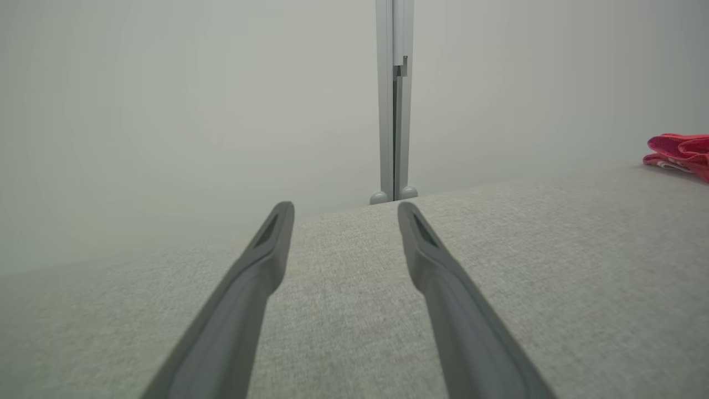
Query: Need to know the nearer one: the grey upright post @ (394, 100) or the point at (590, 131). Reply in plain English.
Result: The nearer one is the grey upright post @ (394, 100).
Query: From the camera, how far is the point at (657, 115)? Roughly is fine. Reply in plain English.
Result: Depth: 71cm.
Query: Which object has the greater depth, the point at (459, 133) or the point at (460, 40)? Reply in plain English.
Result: It's the point at (459, 133).
